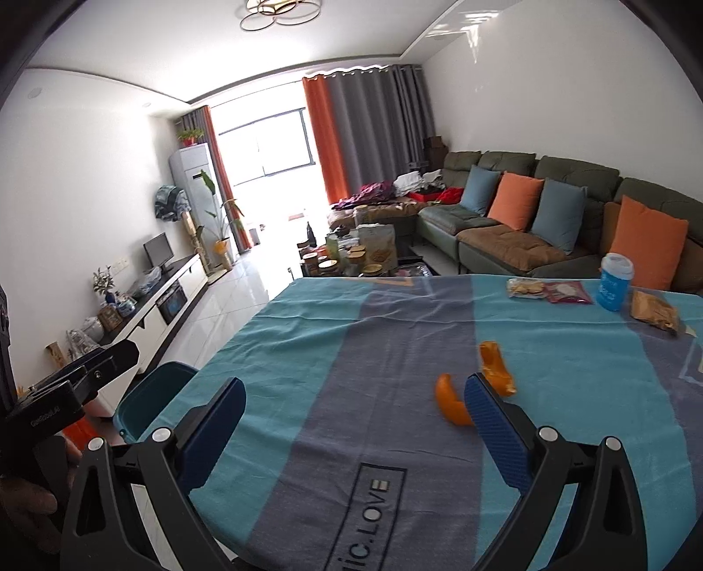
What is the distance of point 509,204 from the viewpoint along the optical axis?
1.572 meters

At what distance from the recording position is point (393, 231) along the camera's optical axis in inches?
46.50

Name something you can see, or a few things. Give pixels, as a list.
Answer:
- blue cup [615,283]
- crumpled wrapper [652,309]

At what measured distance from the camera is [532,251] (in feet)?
3.861

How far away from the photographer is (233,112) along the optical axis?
10.148 ft

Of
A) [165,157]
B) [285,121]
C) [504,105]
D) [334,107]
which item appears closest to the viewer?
[504,105]

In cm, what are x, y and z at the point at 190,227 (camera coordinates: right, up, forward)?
(-196.9, 93.4, 272.6)

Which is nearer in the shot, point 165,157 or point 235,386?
point 235,386

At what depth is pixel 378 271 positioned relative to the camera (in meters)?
1.033

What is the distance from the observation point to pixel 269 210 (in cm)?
455.9

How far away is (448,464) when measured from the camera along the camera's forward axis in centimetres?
18.2

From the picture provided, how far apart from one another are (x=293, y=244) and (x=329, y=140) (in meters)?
1.544

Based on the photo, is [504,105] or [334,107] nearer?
[504,105]

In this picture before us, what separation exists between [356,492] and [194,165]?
377.0 centimetres

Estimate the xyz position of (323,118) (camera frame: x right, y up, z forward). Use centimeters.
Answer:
(-42.0, 254.7, 304.1)

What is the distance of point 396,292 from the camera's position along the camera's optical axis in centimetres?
43.0

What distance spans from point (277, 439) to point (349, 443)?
71 millimetres

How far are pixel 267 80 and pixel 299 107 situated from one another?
1227 mm
